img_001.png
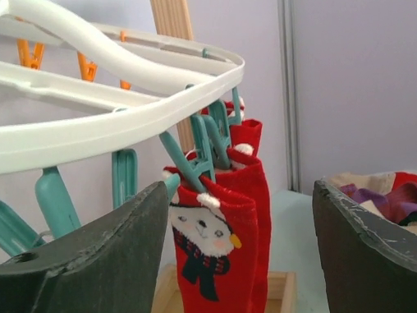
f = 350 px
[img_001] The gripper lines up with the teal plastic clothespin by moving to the left.
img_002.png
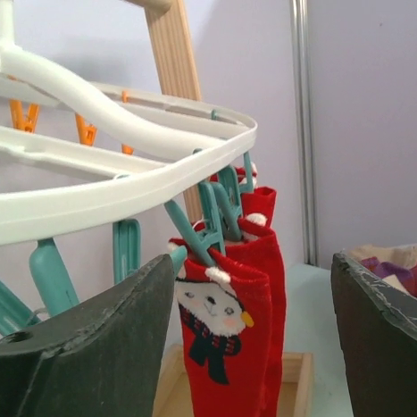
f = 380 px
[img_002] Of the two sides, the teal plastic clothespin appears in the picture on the left.
